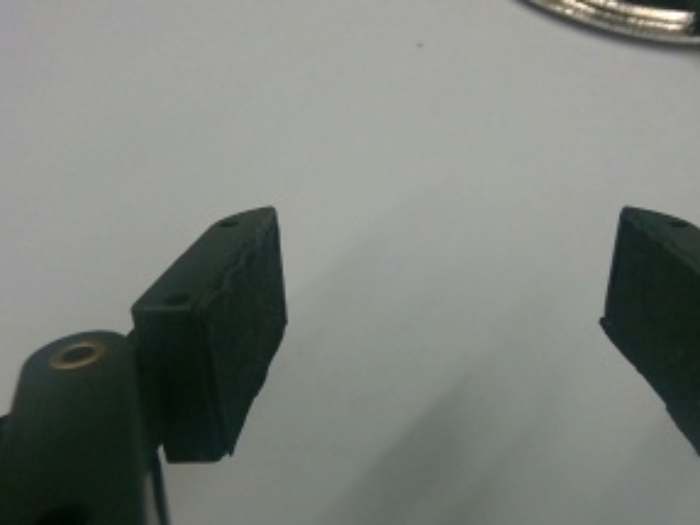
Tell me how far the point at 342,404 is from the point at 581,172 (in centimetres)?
11.9

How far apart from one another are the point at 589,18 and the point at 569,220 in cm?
12.6

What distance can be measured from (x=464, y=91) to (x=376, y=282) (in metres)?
0.103

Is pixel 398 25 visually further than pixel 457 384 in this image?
Yes

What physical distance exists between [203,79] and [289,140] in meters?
0.061

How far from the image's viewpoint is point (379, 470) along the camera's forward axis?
0.432 feet

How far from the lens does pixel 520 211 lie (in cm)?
17.7

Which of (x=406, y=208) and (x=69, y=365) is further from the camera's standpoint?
(x=406, y=208)

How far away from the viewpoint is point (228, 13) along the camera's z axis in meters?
0.278

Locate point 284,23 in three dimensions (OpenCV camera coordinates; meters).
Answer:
(-0.032, -0.118, 0.268)

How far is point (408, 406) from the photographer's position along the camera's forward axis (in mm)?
141

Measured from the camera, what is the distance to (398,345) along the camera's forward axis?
15.2 cm

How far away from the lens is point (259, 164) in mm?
206

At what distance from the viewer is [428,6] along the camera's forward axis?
0.265m

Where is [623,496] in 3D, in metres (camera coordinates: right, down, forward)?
(0.066, 0.056, 0.119)

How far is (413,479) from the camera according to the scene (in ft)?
0.424

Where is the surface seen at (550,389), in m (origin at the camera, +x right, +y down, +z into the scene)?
(0.054, 0.034, 0.138)

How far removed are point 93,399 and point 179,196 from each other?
0.141 m

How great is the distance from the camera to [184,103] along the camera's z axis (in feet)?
0.772

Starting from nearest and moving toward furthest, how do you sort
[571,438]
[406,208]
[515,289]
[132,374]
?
[132,374] < [571,438] < [515,289] < [406,208]

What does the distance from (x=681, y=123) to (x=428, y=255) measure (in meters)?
0.119

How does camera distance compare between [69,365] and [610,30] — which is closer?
[69,365]

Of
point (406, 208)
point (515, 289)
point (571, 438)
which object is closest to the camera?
point (571, 438)
